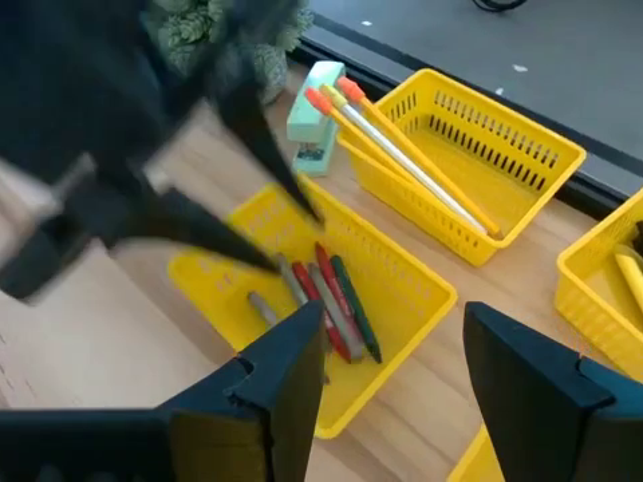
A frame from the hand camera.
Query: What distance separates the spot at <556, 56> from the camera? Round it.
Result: about 166 cm
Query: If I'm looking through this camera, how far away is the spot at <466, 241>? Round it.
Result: about 30 cm
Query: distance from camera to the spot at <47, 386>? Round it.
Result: about 31 cm
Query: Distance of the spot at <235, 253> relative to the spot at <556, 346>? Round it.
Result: about 16 cm
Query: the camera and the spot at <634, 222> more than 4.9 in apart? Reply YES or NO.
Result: YES
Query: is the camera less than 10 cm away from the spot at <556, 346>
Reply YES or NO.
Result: YES
